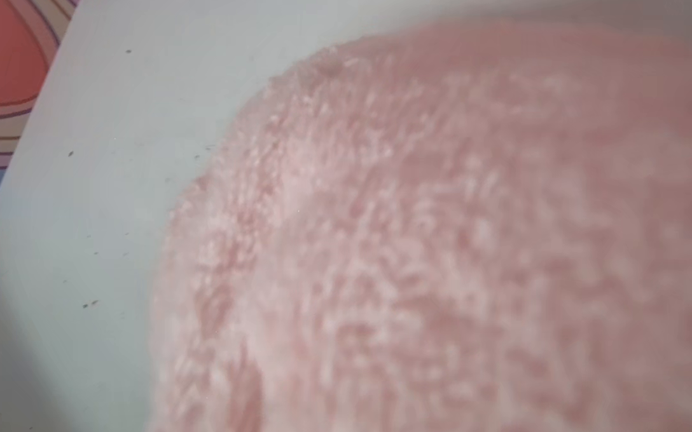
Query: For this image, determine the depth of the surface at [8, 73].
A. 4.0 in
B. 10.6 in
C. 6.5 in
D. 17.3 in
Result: D.
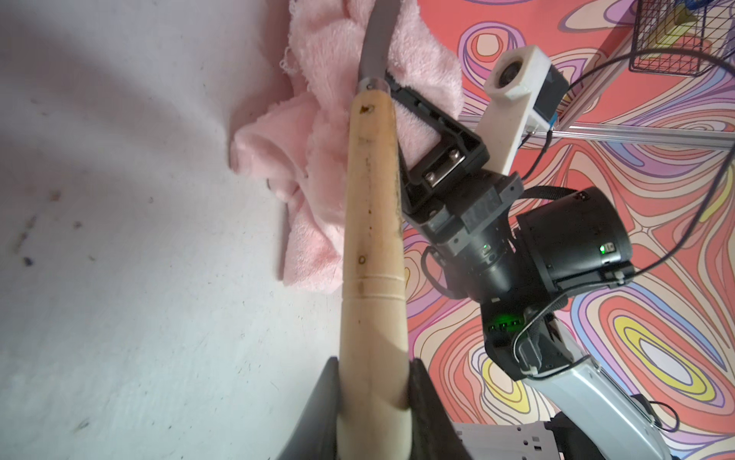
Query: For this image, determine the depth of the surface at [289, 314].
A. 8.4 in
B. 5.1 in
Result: A.
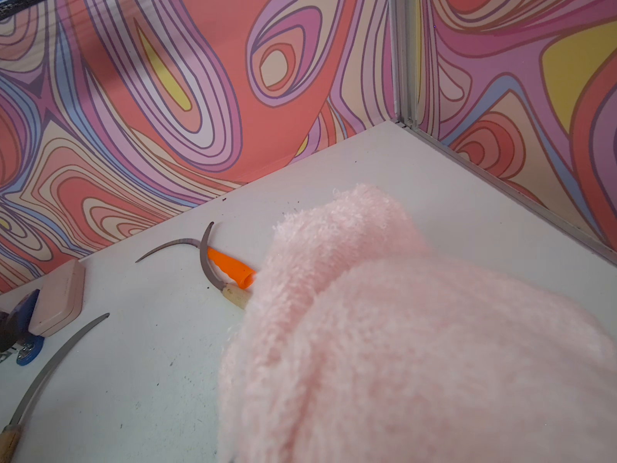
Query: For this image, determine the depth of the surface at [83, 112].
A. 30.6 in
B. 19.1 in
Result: B.
